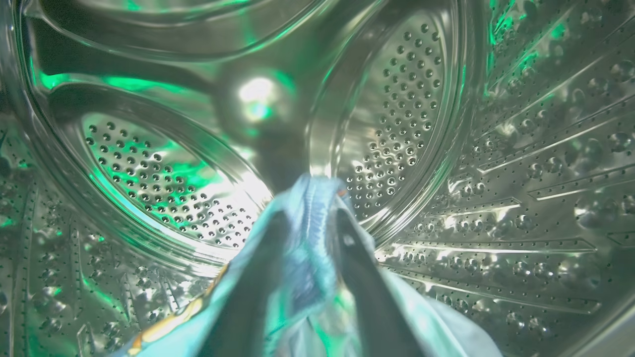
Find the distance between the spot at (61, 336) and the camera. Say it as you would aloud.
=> one hundred ninety-six millimetres
